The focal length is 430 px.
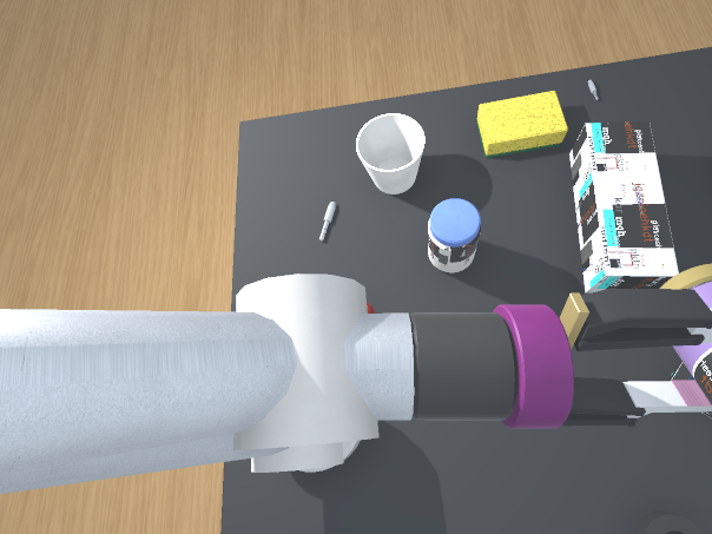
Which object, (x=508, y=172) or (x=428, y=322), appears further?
(x=508, y=172)

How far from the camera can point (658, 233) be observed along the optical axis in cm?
47.6

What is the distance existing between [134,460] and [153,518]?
1.23m

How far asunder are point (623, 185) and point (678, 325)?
314 millimetres

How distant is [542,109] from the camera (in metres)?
0.59

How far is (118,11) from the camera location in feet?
6.60

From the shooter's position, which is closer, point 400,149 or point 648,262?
point 648,262

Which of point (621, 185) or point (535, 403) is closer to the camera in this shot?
point (535, 403)

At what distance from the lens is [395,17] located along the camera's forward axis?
1.73 metres

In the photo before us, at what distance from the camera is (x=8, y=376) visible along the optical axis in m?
0.17

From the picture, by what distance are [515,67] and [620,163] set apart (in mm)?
1231

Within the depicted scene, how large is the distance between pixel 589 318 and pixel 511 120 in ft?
1.37

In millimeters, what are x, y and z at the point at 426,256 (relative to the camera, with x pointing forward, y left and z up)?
(581, -94, 14)

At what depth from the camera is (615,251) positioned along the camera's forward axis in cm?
47.7

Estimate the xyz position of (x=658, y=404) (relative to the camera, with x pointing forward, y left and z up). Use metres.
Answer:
(0.304, -0.211, -0.096)

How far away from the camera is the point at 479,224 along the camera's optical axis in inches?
18.81

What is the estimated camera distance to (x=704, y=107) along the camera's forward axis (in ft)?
1.94
